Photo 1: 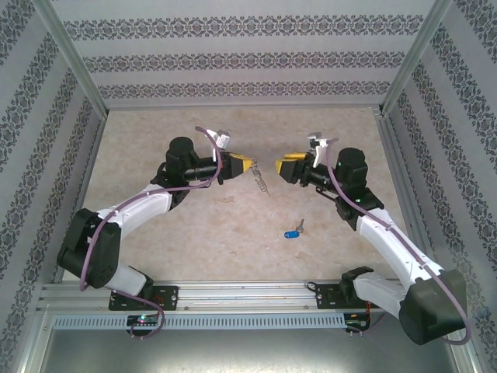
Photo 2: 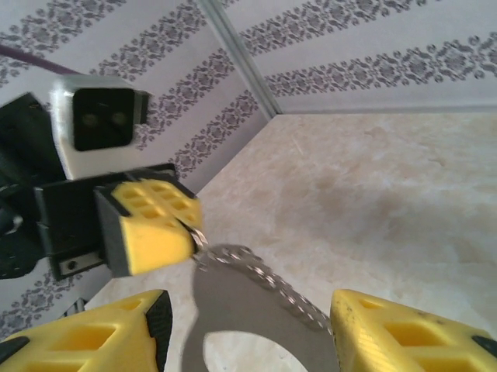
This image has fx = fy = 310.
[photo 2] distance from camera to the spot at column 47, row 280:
694 millimeters
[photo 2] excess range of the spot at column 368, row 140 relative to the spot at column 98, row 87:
396 millimeters
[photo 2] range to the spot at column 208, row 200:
741 millimeters
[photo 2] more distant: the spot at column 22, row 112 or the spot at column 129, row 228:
the spot at column 22, row 112
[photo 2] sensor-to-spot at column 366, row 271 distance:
385 millimeters
